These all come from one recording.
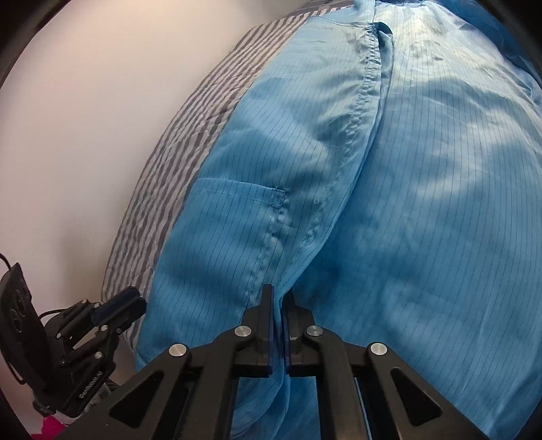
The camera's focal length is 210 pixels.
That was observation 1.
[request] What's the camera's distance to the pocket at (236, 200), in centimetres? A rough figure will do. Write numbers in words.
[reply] Fifteen centimetres
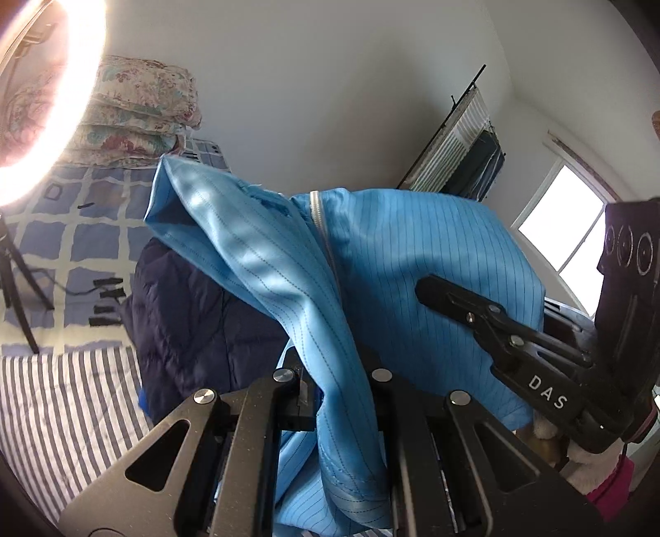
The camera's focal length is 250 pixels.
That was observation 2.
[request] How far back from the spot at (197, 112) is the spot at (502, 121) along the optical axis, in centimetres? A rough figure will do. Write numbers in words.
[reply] One hundred ninety-four centimetres
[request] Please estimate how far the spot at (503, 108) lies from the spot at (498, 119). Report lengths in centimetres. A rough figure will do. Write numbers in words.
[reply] Nineteen centimetres
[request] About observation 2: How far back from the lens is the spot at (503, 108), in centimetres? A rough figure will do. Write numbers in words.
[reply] Two hundred thirty-seven centimetres
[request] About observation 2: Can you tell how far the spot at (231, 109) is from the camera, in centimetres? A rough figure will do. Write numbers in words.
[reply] One hundred seven centimetres
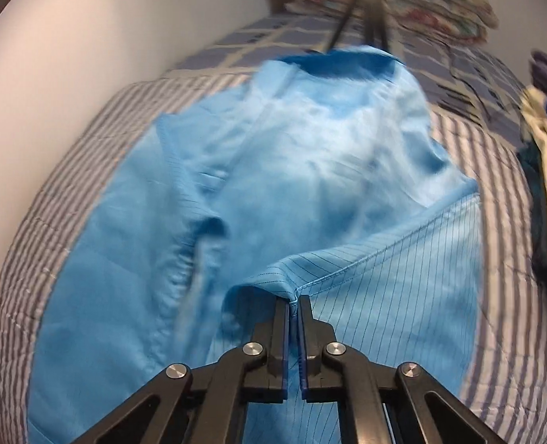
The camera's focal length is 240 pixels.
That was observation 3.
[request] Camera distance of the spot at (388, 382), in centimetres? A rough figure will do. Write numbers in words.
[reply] Six centimetres
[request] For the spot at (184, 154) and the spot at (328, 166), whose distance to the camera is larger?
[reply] The spot at (184, 154)
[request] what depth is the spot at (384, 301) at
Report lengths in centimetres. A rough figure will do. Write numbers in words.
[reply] Twelve centimetres
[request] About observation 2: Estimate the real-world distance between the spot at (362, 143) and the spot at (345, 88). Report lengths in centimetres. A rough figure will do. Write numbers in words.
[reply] Forty-nine centimetres
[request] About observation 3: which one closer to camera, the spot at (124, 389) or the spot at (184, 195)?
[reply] The spot at (124, 389)
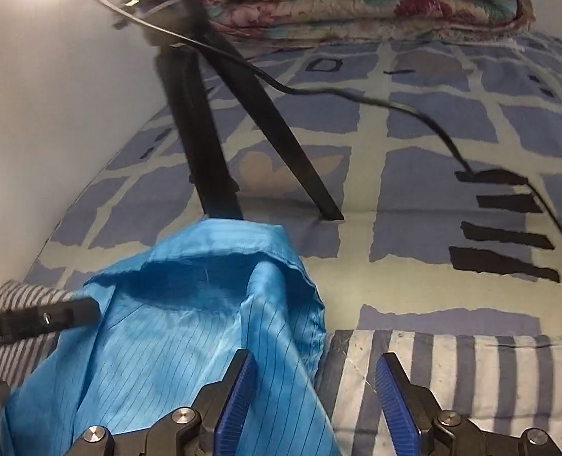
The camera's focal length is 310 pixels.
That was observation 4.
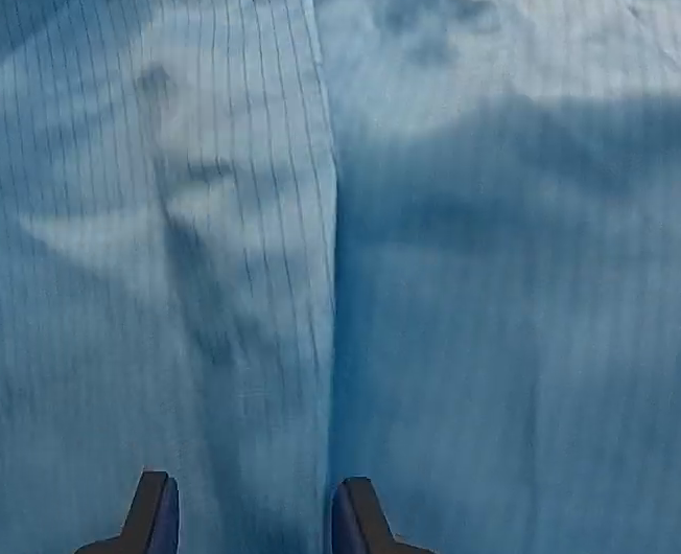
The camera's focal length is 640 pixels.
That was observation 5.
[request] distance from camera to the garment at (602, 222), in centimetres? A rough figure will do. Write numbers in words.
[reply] Fourteen centimetres
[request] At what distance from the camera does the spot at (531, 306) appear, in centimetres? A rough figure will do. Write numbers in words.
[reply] Fourteen centimetres
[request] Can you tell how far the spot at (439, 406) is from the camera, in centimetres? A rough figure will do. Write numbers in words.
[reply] Fourteen centimetres
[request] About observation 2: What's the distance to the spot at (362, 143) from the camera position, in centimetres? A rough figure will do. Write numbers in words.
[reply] One hundred seventy-three centimetres
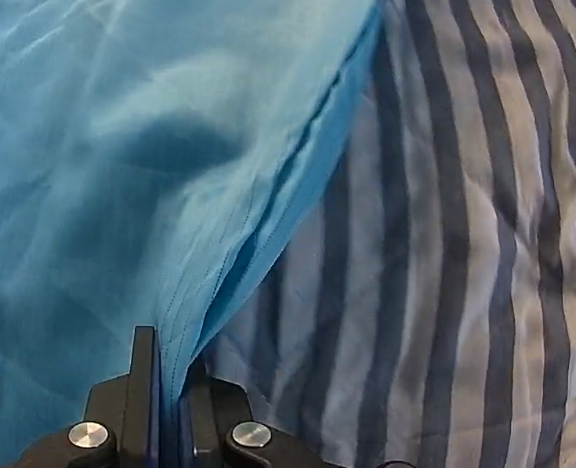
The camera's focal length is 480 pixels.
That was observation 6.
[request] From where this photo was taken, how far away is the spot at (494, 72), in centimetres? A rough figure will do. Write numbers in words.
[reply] Nineteen centimetres
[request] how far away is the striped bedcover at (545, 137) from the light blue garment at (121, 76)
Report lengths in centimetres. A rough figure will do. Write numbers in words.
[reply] Nineteen centimetres
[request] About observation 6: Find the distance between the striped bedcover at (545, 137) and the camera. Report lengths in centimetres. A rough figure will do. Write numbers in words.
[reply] Seventeen centimetres
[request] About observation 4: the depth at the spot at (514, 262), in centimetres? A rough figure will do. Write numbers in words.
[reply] Sixteen centimetres
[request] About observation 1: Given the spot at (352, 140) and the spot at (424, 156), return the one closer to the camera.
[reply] The spot at (424, 156)
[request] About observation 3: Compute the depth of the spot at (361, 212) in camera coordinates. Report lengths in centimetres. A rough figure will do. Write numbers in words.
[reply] Sixteen centimetres
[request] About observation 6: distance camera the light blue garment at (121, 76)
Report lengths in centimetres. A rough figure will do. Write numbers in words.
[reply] Twenty-one centimetres
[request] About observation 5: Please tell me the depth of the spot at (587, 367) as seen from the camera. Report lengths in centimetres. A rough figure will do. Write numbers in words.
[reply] Thirteen centimetres
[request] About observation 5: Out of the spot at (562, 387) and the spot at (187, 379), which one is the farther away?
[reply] The spot at (187, 379)
